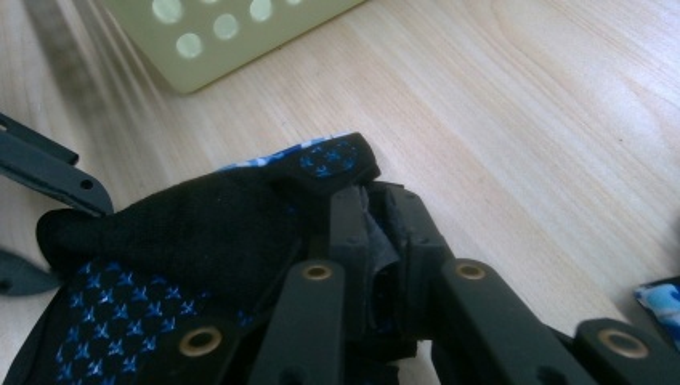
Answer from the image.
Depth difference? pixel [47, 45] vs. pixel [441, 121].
Pixel [47, 45] sits 0.031 metres further back.
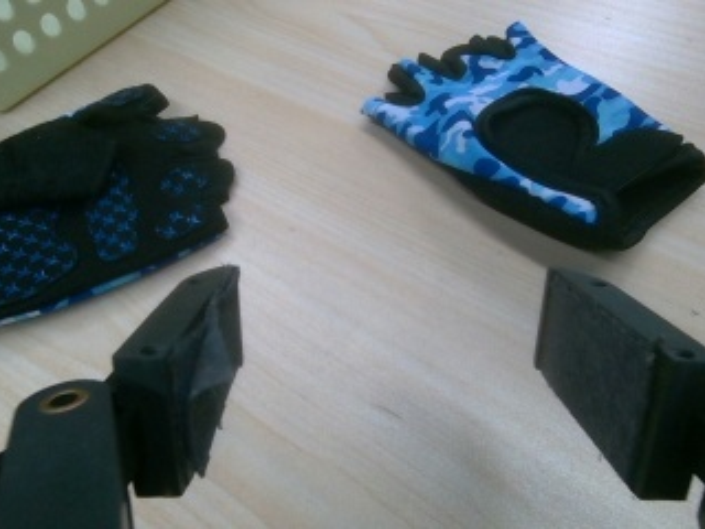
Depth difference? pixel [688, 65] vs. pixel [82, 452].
Pixel [688, 65] sits 0.164 metres further back.
